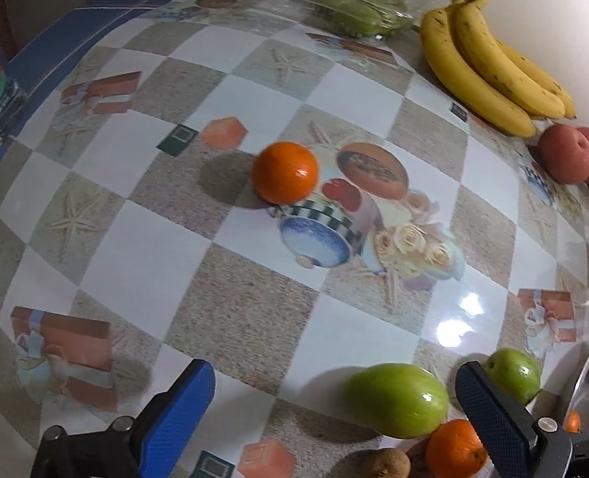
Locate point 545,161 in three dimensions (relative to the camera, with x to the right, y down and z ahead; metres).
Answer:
(0.269, -0.099, 0.227)

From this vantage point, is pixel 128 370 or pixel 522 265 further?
pixel 522 265

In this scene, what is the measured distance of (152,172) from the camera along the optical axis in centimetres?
16.8

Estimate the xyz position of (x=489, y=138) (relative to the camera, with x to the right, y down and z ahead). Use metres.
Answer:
(0.180, -0.103, 0.222)

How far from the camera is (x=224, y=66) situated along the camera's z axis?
7.98 inches

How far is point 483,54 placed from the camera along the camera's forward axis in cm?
19.4

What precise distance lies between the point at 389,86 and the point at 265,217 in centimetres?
16.3

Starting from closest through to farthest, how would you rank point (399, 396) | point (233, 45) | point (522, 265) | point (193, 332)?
1. point (399, 396)
2. point (193, 332)
3. point (522, 265)
4. point (233, 45)

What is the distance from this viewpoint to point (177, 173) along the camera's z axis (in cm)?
16.9

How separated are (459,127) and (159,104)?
24.6 centimetres

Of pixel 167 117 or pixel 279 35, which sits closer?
pixel 167 117

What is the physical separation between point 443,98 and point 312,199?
179mm

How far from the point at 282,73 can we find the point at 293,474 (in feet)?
0.89

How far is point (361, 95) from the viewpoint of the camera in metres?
0.21

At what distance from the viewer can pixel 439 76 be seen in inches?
9.10

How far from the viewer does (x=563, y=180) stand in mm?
217

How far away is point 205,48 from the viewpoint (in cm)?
20.8

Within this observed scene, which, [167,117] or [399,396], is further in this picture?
[167,117]

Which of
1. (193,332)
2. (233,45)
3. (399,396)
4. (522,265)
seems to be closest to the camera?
(399,396)

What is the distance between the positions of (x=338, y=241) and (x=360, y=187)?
0.135 ft

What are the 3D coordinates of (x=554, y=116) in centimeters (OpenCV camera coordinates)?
(26.2, -14.4, 19.6)

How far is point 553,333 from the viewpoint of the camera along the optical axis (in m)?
0.16

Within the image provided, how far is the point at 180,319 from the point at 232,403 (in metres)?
0.05
